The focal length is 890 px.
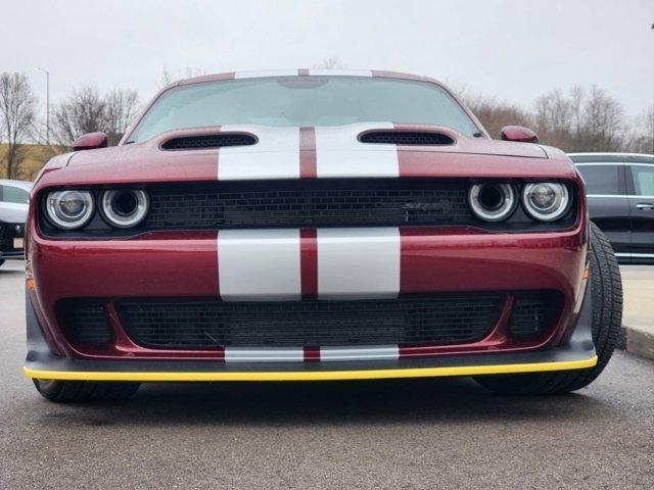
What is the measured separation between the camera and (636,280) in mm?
9195

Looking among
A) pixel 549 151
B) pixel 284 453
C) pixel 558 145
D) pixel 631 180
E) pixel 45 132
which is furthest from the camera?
pixel 558 145

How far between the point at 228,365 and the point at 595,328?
1307 mm

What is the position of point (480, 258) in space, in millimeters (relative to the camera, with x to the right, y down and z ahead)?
(462, 41, 2680)

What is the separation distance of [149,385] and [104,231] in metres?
1.09

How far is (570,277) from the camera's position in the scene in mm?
2775

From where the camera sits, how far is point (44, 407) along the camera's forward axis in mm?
3146

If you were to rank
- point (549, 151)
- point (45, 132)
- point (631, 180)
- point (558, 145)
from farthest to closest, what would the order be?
point (558, 145) → point (45, 132) → point (631, 180) → point (549, 151)

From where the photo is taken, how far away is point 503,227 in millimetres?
2756

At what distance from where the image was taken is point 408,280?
266cm

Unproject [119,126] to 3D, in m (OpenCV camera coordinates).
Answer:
(-10.01, -5.73, 42.97)

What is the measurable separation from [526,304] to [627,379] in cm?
134

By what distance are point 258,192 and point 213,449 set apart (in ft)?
2.55

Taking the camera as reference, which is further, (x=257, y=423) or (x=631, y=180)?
(x=631, y=180)

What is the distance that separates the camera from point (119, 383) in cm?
319

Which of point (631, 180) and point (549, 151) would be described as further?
point (631, 180)

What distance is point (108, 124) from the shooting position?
1649 inches

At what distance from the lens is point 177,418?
2.96 metres

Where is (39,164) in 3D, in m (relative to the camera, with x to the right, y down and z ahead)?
(-15.55, -4.34, 48.22)

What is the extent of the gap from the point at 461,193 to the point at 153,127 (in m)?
1.61

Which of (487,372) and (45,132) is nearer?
(487,372)

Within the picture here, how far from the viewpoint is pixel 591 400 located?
10.7ft

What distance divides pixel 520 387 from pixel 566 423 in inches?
16.0
